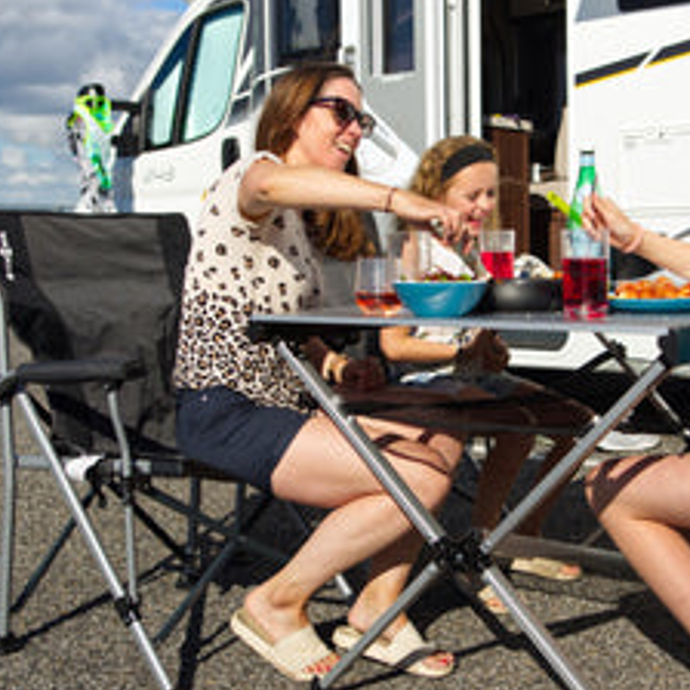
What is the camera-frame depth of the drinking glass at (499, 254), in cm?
256.4
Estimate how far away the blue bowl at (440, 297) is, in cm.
220.3
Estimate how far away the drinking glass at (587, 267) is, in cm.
226.4
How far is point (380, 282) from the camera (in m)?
2.36
